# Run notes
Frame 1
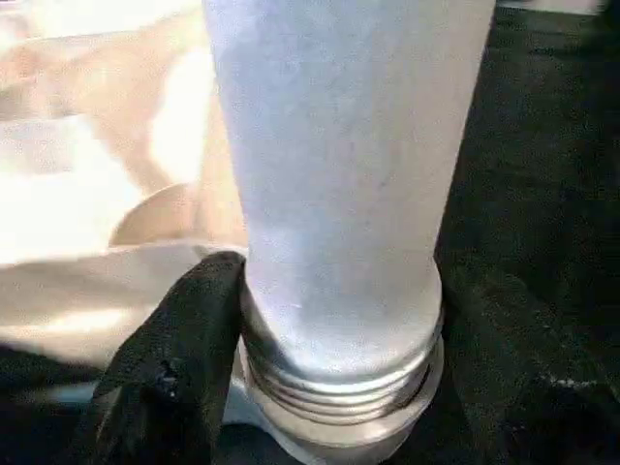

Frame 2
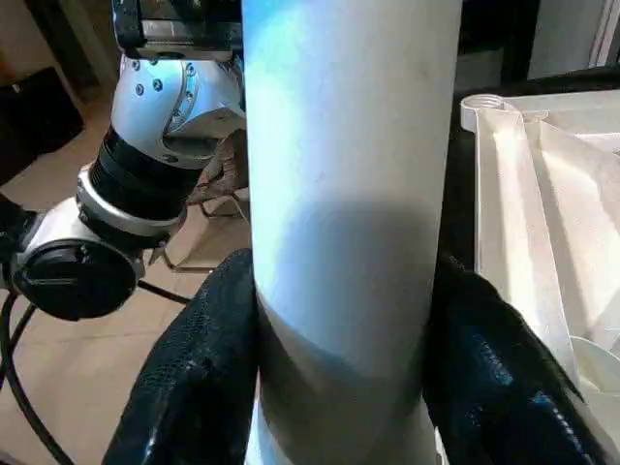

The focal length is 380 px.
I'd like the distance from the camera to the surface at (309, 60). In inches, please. roughly 2.5 in
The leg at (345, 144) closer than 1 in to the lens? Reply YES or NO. NO
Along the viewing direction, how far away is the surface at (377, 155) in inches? roughly 2.6 in
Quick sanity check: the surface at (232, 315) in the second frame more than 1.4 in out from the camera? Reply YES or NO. YES
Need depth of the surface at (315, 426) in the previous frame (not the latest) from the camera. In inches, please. roughly 3.4 in
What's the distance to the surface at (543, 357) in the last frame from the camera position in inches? roughly 2.6 in
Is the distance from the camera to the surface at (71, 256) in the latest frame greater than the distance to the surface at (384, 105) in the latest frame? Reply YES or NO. YES
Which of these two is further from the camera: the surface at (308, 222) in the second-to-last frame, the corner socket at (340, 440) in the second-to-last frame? the corner socket at (340, 440) in the second-to-last frame
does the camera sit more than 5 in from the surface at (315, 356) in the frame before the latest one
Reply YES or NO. NO
